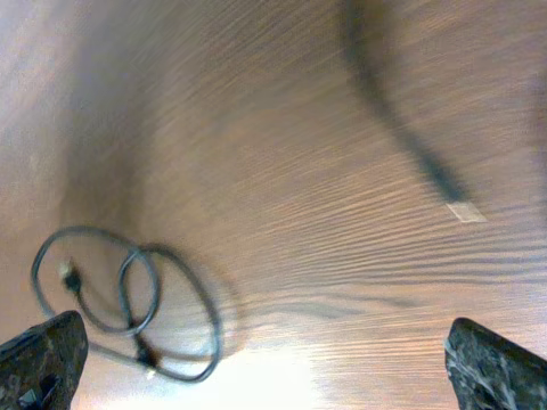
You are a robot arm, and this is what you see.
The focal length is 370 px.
Operator: What's the camera's distance to point (x=95, y=222)? (in centimetres)
Robot: That's 36 cm.
Operator: What's the distance between point (x=508, y=90) and point (x=115, y=96)? (in centimetres)
Robot: Straight line: 28 cm.
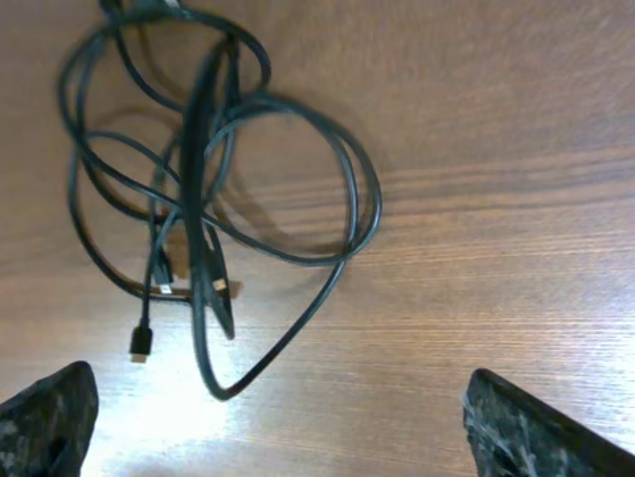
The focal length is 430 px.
Operator: What's the camera's distance to point (x=566, y=334)? (in centimetres)
Robot: That's 26 cm.
Operator: What's the distance between point (x=479, y=211) and point (x=566, y=334)? (in centimetres)
Robot: Straight line: 9 cm.
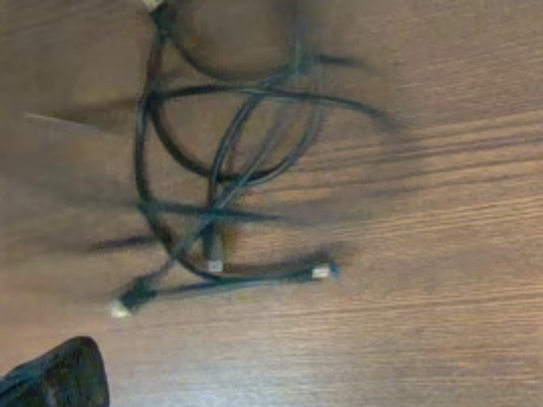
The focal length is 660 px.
Operator: What's the camera's distance to point (x=331, y=203)? (in centimetres)
Robot: That's 42 cm.
Operator: What's the distance between point (x=331, y=203) and point (x=420, y=73)? (in centimetres)
Robot: Straight line: 10 cm.
